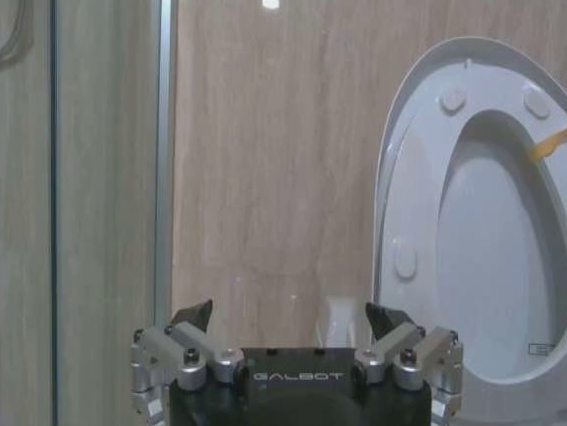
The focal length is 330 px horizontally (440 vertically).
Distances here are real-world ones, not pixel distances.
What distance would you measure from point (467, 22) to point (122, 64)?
836mm

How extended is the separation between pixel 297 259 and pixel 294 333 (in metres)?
0.140

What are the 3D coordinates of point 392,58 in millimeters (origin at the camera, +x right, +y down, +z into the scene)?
(267, -282, 785)

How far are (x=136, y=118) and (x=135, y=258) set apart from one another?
0.248 metres

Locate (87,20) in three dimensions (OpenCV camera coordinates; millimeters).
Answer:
(-473, -347, 758)

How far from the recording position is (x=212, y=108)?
2.586 feet

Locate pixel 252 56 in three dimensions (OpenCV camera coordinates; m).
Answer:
(-0.078, -0.287, 0.784)

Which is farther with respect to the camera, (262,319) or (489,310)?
(262,319)

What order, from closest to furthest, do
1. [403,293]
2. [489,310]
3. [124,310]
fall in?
[403,293]
[489,310]
[124,310]

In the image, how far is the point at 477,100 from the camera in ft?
1.620

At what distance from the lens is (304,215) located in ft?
2.617

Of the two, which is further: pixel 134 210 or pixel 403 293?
pixel 134 210

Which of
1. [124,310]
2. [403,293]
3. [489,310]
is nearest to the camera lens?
[403,293]

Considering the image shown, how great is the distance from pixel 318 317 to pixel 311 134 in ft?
1.109

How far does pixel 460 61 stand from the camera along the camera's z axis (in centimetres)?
52.3

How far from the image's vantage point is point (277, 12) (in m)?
0.782

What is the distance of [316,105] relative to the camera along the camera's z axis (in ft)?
2.581

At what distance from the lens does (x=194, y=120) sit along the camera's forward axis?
0.790 m

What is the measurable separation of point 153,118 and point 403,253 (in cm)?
59.6

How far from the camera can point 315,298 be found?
0.808m

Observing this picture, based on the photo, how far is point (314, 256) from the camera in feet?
2.636

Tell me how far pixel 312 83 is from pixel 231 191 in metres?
0.282
